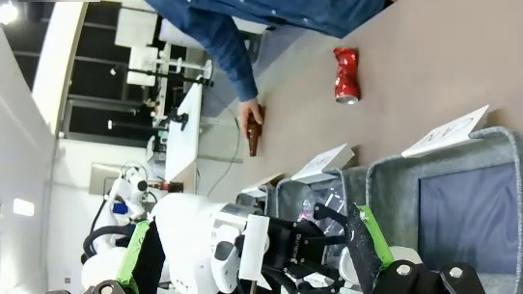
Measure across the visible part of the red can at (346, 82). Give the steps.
Real span ≈ 12.7 cm
Endpoints: (346, 48), (347, 103)
Span in pixels = √((347 - 346)² + (103 - 48)²) = 55 px
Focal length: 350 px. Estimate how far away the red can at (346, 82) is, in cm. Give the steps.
Depth = focal length × real span / span in pixels = 350 × 12.7 / 55 = 80.8 cm
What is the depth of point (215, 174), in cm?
263.4
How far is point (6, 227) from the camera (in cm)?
311.0
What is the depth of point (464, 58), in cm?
48.9
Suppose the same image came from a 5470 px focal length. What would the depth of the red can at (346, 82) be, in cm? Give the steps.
Depth = focal length × real span / span in pixels = 5470 × 12.7 / 55 = 1263.1 cm
